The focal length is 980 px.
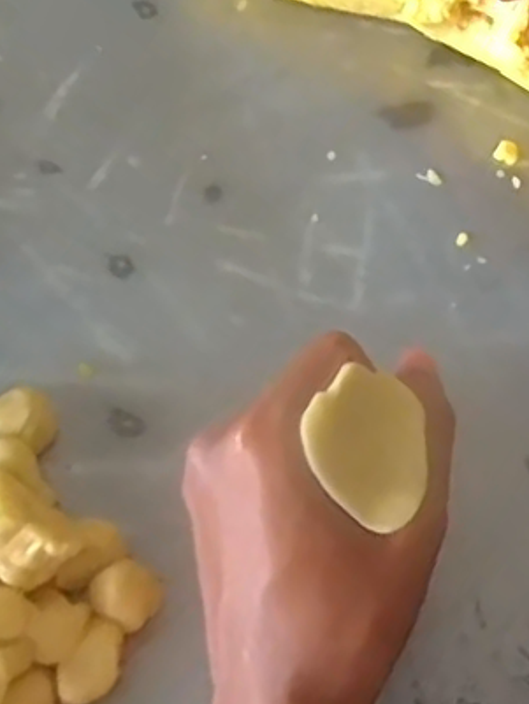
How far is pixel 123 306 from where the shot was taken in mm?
415

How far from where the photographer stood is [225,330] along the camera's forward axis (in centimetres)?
41.1

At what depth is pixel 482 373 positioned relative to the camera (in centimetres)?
39.3

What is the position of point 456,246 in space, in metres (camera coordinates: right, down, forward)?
(0.083, -0.046, 0.422)

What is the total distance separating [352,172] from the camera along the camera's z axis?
0.445m

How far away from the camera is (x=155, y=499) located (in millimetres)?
379

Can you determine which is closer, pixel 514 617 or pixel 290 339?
pixel 514 617

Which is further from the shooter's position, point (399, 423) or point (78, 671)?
point (78, 671)

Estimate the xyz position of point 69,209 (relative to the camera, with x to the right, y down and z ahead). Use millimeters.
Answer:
(-87, -64, 434)

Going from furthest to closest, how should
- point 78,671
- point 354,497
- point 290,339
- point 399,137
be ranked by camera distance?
point 399,137 → point 290,339 → point 78,671 → point 354,497

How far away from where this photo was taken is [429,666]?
346 mm

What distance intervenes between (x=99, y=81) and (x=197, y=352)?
0.508ft

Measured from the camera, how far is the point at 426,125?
456 millimetres

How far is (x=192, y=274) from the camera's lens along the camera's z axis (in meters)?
0.422

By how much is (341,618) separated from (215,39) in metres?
0.309

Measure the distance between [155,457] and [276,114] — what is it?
17.7 cm

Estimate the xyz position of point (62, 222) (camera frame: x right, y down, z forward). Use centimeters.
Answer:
(-8.9, -5.8, 43.1)

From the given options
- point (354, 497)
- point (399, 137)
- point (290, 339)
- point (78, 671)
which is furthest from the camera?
point (399, 137)

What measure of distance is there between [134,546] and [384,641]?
0.113 m

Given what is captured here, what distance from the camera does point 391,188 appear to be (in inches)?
17.26

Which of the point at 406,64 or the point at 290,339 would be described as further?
the point at 406,64

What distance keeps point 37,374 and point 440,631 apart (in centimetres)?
18.1

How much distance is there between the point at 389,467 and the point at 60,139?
0.802 feet
